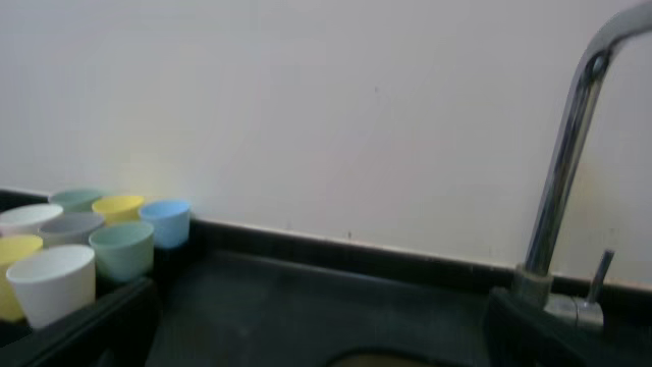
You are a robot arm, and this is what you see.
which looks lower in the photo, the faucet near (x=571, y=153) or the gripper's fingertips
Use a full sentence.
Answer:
In the photo, the gripper's fingertips appear lower than the faucet near (x=571, y=153).
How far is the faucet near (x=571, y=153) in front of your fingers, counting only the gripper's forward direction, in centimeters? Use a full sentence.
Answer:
Projected onto the approach axis, the distance from the fingertips to the faucet near (x=571, y=153) comes to 23.3cm.
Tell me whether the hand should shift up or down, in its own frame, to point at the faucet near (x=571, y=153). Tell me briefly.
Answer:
You'd move down.
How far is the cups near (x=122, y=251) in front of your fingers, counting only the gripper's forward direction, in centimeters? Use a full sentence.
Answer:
Projected onto the approach axis, the distance from the fingertips to the cups near (x=122, y=251) comes to 24.9cm.
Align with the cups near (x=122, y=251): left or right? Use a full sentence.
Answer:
From the hand's current position, the cups near (x=122, y=251) is to the left.
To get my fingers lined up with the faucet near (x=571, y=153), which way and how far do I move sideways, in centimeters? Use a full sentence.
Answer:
Relative to the jaws, the side-to-side position of the faucet near (x=571, y=153) is 23.8cm to the right.
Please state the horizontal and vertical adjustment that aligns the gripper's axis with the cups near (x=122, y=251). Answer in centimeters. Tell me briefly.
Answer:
Move the gripper 25.7cm to the left and 19.4cm down.
